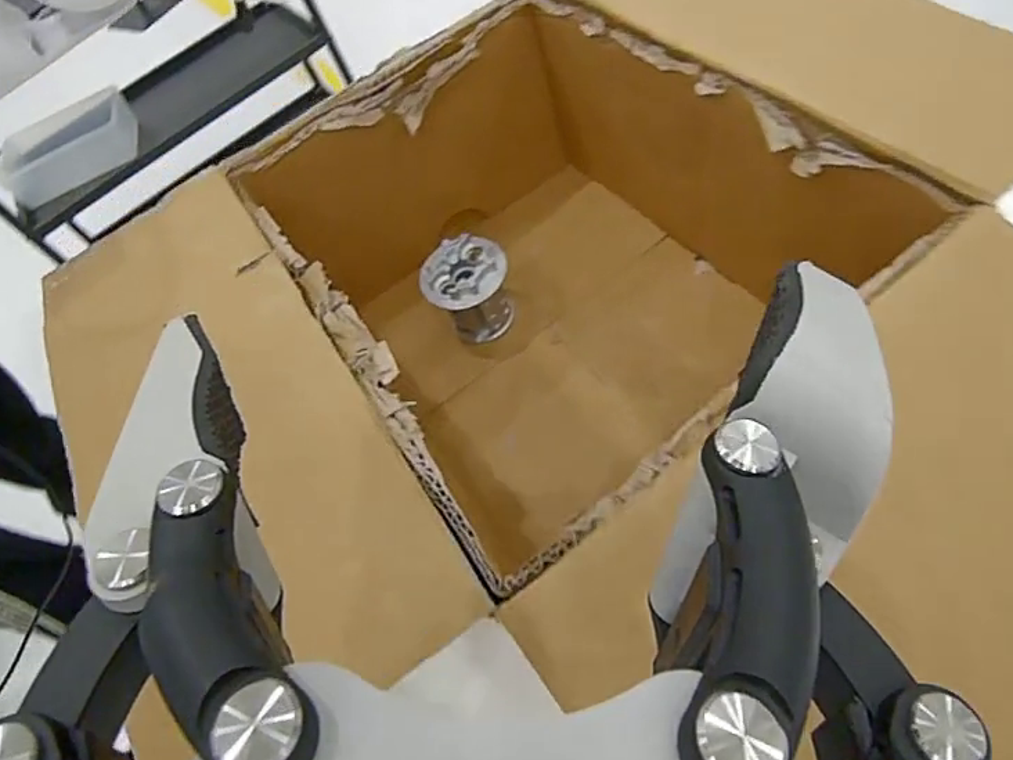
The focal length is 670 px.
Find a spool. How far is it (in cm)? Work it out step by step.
Pixel: (465, 284)
Opposite edges: (438, 246), (510, 324)
Size in the image = sqrt((510 - 438)**2 + (324 - 246)**2) = 106 px
Actual size ~ 7.1 cm
Depth = focal length * actual size / size in the image = 670 * 7.1 / 106 = 44.9 cm
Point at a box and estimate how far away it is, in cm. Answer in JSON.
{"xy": [849, 40], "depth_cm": 32.1}
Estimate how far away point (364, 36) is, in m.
2.16
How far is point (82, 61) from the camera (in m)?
2.66
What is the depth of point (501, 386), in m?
0.43
